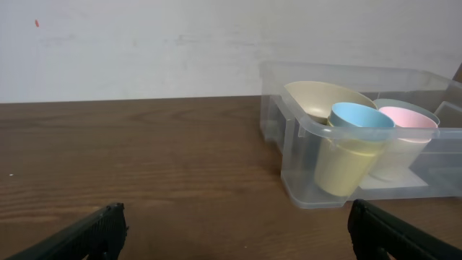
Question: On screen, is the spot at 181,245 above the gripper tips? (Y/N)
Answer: N

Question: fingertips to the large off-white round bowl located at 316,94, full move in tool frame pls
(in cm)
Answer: 17.0cm to the right; 7.2cm down; 38.5cm forward

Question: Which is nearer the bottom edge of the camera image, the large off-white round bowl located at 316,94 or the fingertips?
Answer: the fingertips

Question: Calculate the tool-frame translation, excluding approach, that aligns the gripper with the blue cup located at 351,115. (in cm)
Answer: 16.1cm to the right; 4.8cm down

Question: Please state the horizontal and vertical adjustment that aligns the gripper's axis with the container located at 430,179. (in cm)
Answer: 28.3cm to the right; 13.7cm down

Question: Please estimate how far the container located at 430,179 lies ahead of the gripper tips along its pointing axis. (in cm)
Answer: approx. 19.7cm

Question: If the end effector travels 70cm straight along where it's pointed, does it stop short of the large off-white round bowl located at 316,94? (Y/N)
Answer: N

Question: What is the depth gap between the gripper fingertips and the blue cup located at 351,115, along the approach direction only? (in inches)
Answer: approx. 8.7in

